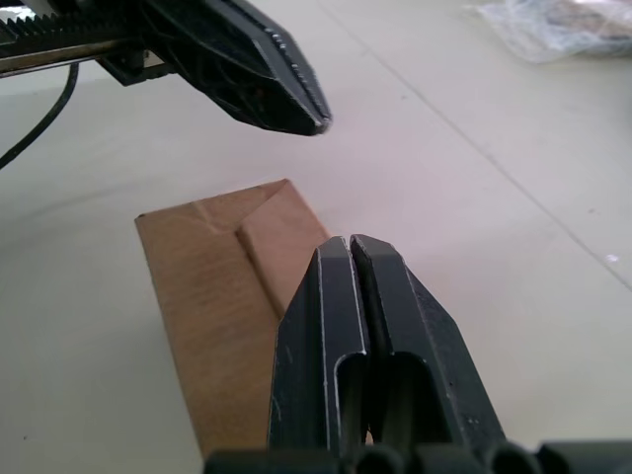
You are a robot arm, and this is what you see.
Q: How far does the camera sit from the point at (506, 39) (cm)?
A: 41.1 cm.
Q: State how much farther from the camera the point at (202, 228) is than the point at (173, 32). [cm]
A: 3.9 cm.
Q: please estimate depth for the point at (199, 401)
[cm]
A: 11.4 cm.
Q: Depth to the point at (210, 52), please. [cm]
A: 11.1 cm.
Q: For the log: distance between the point at (199, 401) and the point at (506, 39) (cm)?
A: 46.1 cm.
Q: Give me the direct distance from the point at (36, 39) to the point at (99, 49). [cm]
A: 1.7 cm.
Q: does the camera sit more than 7 cm from the point at (99, 49)
Write 1 for yes and 0 for no.
A: 1
